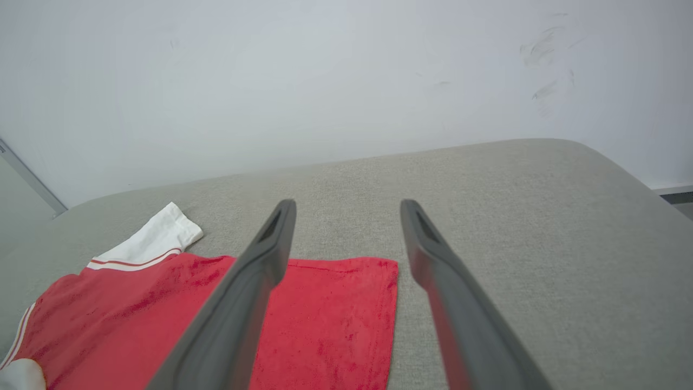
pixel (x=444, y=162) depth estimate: 43.1 centimetres
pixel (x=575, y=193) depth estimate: 31.8 centimetres
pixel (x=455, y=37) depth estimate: 51.1 centimetres
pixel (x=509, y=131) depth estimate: 60.5 centimetres
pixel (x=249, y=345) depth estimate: 6.4 centimetres
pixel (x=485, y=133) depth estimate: 61.3 centimetres
